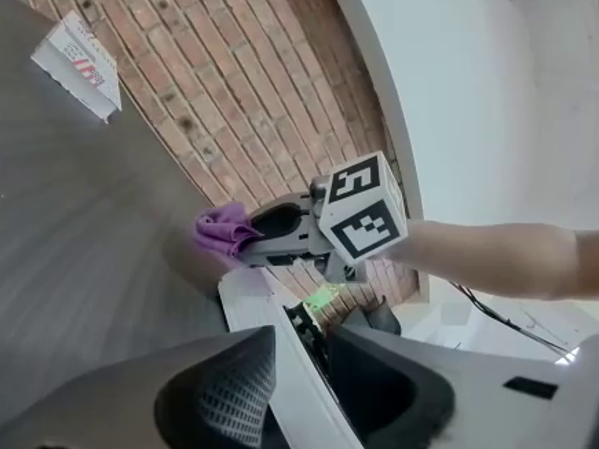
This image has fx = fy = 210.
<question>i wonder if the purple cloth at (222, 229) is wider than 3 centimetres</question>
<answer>Yes</answer>
